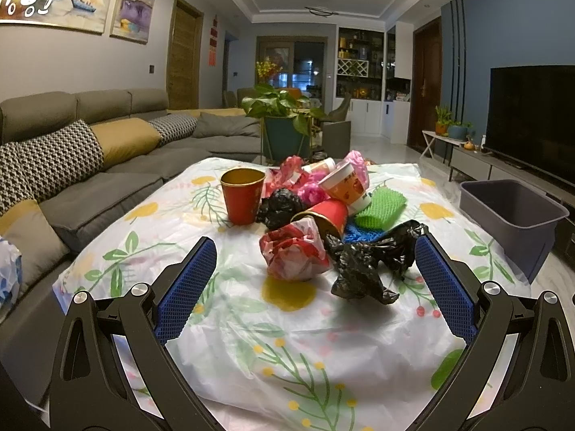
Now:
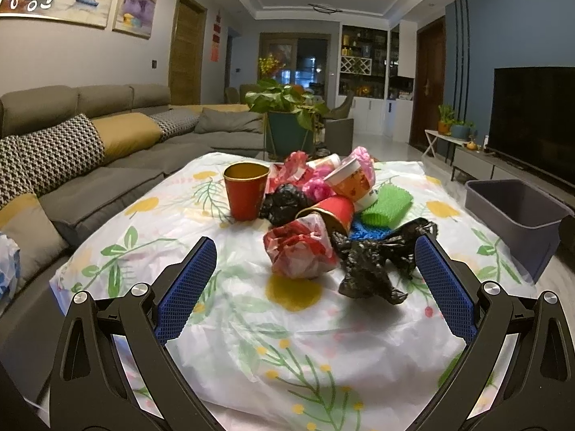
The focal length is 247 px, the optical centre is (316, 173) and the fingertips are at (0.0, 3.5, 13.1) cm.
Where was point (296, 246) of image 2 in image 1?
[290, 249]
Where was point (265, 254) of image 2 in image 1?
[261, 257]
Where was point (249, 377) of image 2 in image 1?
[246, 375]
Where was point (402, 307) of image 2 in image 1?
[394, 307]
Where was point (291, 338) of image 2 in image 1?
[286, 337]
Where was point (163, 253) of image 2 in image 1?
[163, 257]
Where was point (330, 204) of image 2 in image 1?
[324, 207]
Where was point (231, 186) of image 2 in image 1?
[228, 191]
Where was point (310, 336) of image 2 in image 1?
[304, 335]
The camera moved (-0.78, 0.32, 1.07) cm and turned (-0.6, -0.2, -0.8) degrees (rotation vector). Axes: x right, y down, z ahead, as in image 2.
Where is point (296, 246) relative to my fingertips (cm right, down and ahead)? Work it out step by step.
In image 1: (290, 249)
Lens distortion: small
Without the rotation = (290, 249) rotated by (0.6, 0.2, 0.8) degrees = (290, 246)
Shift in x = 290 - 296 = -6 px, too small to triangulate
Depth by eye: about 26.5 cm
Right of the camera: about -2.3 cm
Down from the camera: about 8.1 cm
From the fingertips = (right, down, depth) - fingertips = (-2.3, 8.1, 26.5) - (0.0, 3.5, 13.1) = (-2.3, 4.6, 13.4) cm
Is that point where the fingertips would close? no
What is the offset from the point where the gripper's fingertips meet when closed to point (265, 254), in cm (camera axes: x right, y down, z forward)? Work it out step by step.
In image 1: (261, 257)
Lens distortion: small
Without the rotation = (261, 257) rotated by (0.6, 0.2, 0.8) degrees = (261, 253)
Shift in x = 261 - 265 = -4 px, too small to triangulate
Depth by eye: about 31.7 cm
Right of the camera: about -7.0 cm
Down from the camera: about 11.0 cm
From the fingertips = (right, down, depth) - fingertips = (-7.0, 11.0, 31.7) - (0.0, 3.5, 13.1) = (-7.0, 7.5, 18.6) cm
Is that point where the fingertips would close? no
